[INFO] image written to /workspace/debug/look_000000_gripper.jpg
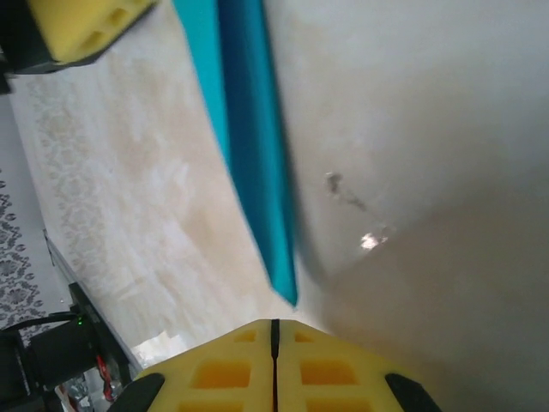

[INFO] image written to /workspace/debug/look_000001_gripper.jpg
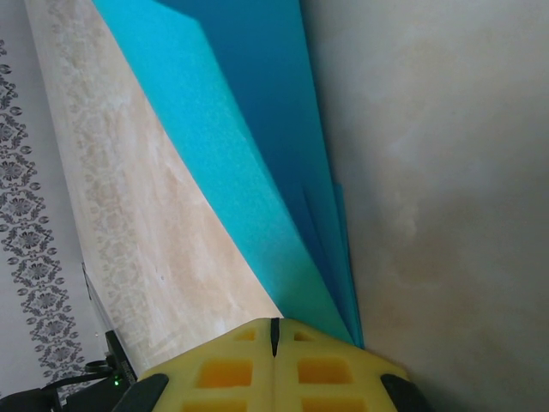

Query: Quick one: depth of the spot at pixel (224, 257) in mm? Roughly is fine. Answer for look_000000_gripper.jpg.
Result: ~131 mm
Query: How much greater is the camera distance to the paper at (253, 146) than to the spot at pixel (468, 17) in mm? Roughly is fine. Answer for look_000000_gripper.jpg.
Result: ~40 mm
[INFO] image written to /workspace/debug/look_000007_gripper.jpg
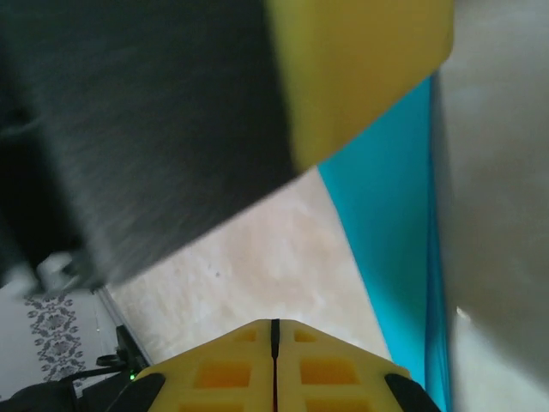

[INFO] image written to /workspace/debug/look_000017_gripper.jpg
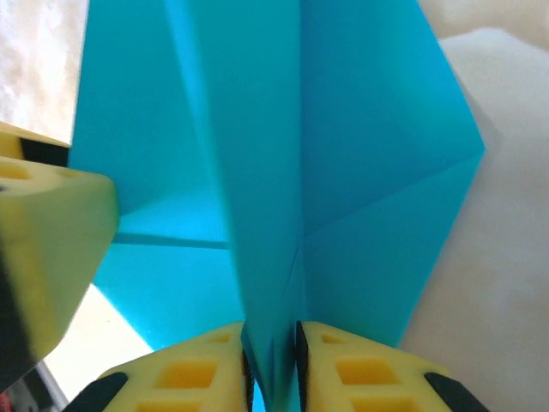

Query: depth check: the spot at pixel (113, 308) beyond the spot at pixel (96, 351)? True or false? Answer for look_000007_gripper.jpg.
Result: false
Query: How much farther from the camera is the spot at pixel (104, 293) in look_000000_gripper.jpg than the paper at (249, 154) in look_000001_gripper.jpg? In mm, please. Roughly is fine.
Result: 273 mm
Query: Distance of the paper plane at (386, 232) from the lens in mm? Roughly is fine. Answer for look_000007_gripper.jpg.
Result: ~107 mm
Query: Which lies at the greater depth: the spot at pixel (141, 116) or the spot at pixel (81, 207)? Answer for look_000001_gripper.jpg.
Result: the spot at pixel (81, 207)
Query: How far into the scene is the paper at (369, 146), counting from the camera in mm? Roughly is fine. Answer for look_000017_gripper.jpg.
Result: ~82 mm
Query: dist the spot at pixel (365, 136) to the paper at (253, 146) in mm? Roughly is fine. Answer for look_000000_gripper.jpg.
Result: ~33 mm
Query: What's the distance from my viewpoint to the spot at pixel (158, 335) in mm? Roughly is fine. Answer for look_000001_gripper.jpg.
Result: ~240 mm
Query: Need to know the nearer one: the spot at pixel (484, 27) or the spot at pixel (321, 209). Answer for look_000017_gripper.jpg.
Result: the spot at pixel (484, 27)
